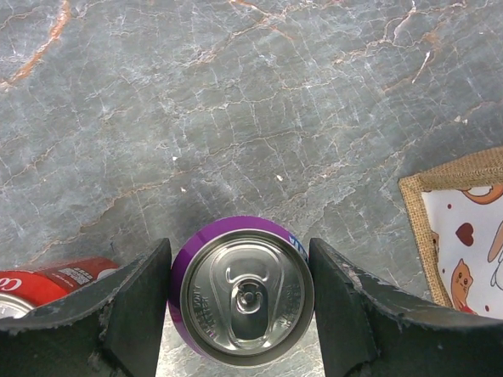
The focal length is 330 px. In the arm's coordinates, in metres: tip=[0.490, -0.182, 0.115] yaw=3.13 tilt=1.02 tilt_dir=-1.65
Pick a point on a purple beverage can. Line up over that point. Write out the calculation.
Purple beverage can: pixel (241, 296)
Where the gripper would land: (240, 245)
Offset right in the image: about -0.001 m
Offset up in the image: about -0.020 m
Image right, in the arm's axes = (cos(yaw), sin(yaw)) = (cos(3.13), sin(3.13)) = (-1.000, 0.012)
Image up, in the arm's axes = (-sin(yaw), cos(yaw)) = (-0.012, -1.000)
Move = offset right * image right + offset up * image up = -0.001 * (-1.000, 0.012) + (-0.020) * (-0.012, -1.000) = (0.001, 0.020) m
Goal = tip + move = (0.490, -0.182) + (0.001, 0.020) = (0.491, -0.162) m
Length of the move = sqrt(0.001^2 + 0.020^2) = 0.02002 m
Lined up already (within 0.02 m)? 0.02002 >= 0.02, so no
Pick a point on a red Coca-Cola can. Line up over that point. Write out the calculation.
Red Coca-Cola can: pixel (5, 293)
Where the gripper would land: (240, 245)
Offset right in the image: about -0.089 m
Offset up in the image: about -0.017 m
Image right, in the arm's axes = (cos(yaw), sin(yaw)) = (cos(3.13), sin(3.13)) = (-1.000, 0.012)
Image up, in the arm's axes = (-sin(yaw), cos(yaw)) = (-0.012, -1.000)
Move = offset right * image right + offset up * image up = -0.089 * (-1.000, 0.012) + (-0.017) * (-0.012, -1.000) = (0.089, 0.016) m
Goal = tip + move = (0.490, -0.182) + (0.089, 0.016) = (0.579, -0.166) m
Length of the move = sqrt(0.089^2 + 0.016^2) = 0.090 m
Lined up already (within 0.02 m)? 0.090 >= 0.02, so no
